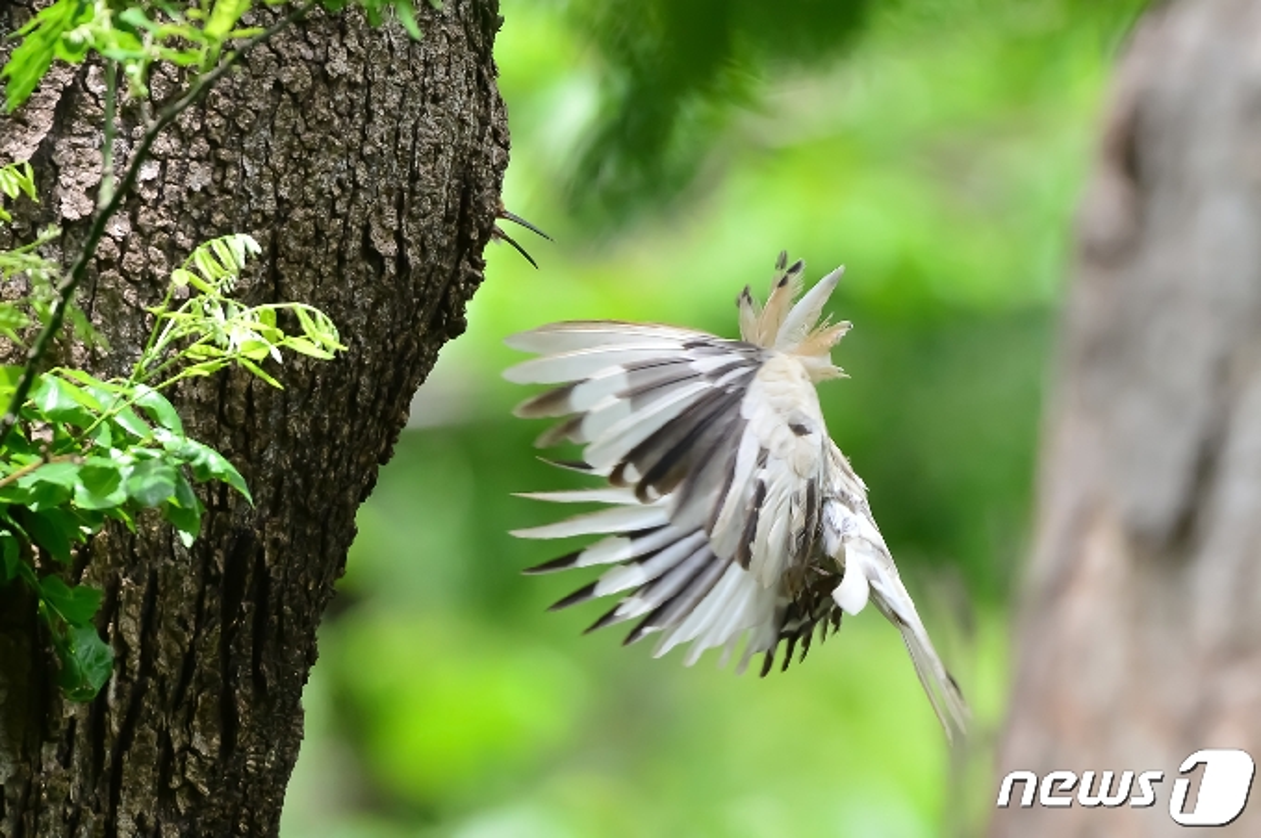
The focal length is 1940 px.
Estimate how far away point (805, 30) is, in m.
1.118
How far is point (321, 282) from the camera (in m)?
1.111
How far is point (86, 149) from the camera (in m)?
1.058
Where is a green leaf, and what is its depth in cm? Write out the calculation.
Location: (84, 662)
Opposite edges: (82, 625), (84, 699)
Span in pixels = sqrt((84 - 82)^2 + (699 - 625)^2) = 74 px
Physical span: about 3.9 cm
Depth = focal length * physical span / span in pixels = 1940 * 3.9 / 74 = 102.2 cm
